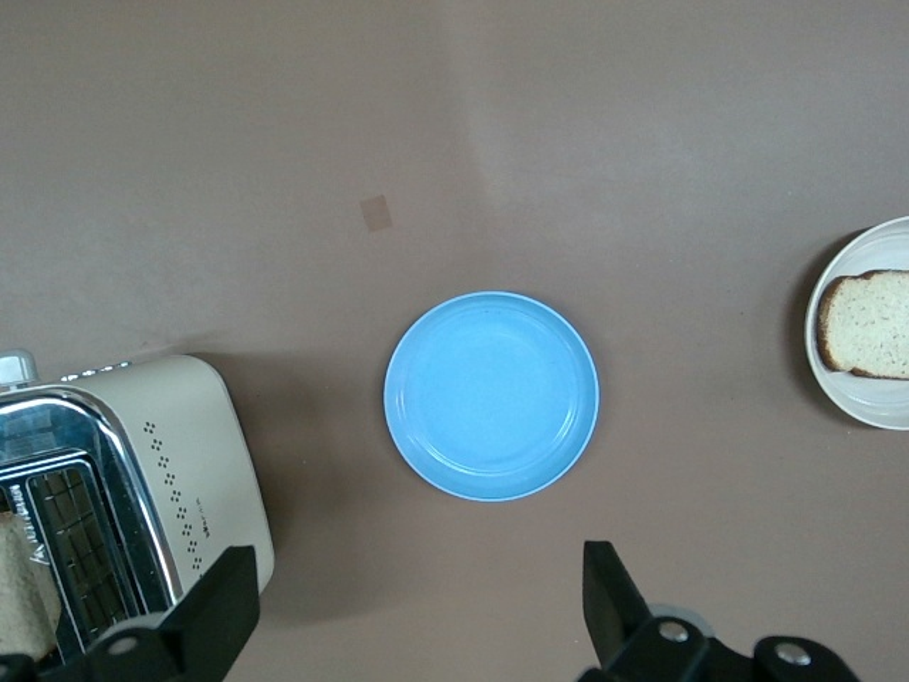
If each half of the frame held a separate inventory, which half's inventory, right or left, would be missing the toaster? right
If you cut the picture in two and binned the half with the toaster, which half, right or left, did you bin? left
